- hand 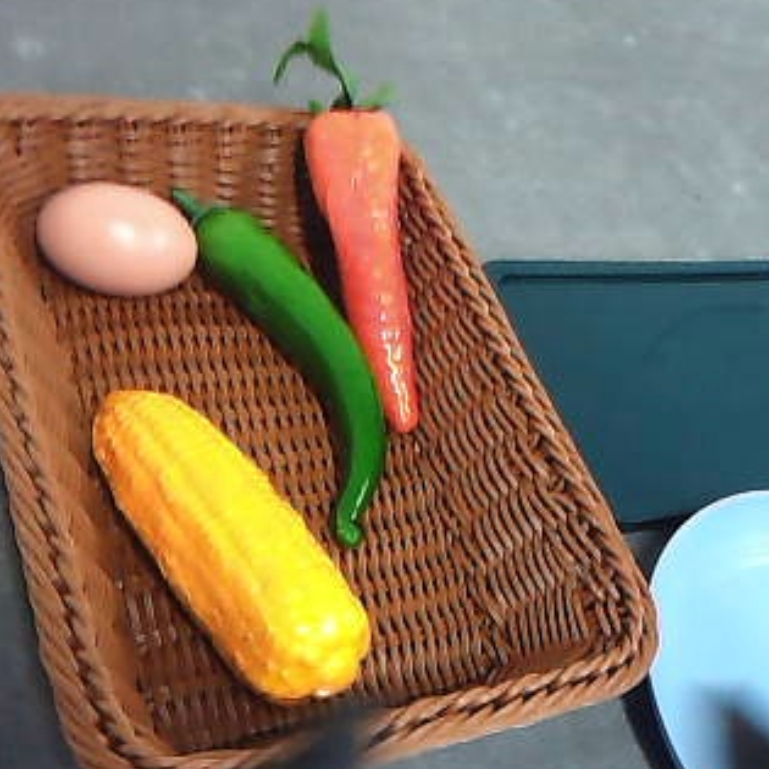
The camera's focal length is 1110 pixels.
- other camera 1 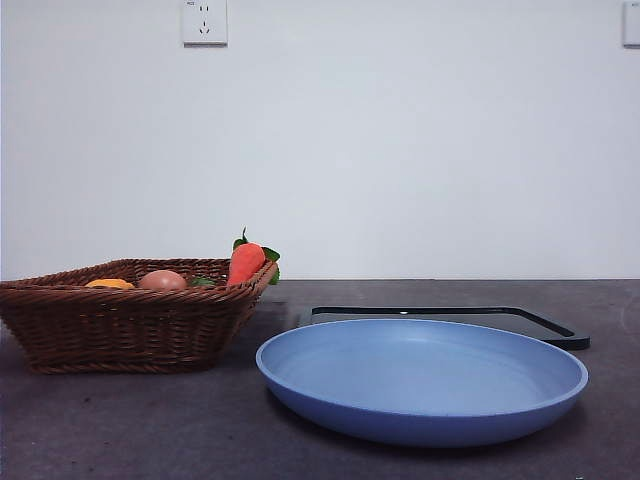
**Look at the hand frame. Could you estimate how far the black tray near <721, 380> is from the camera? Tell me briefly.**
Its depth is about 59 cm.

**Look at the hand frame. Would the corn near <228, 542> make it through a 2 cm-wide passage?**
No

